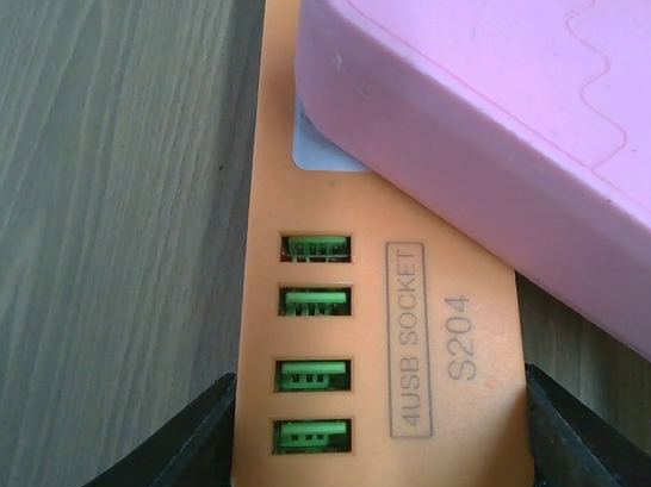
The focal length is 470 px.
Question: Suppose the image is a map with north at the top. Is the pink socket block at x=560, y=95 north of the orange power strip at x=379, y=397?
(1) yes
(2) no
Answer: 1

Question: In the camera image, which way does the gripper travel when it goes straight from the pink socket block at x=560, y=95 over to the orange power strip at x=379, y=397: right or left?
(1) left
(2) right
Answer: 1

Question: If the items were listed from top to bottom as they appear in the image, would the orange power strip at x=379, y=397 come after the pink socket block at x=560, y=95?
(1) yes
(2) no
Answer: 1

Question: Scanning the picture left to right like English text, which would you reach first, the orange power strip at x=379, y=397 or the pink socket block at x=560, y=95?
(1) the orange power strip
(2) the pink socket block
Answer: 1

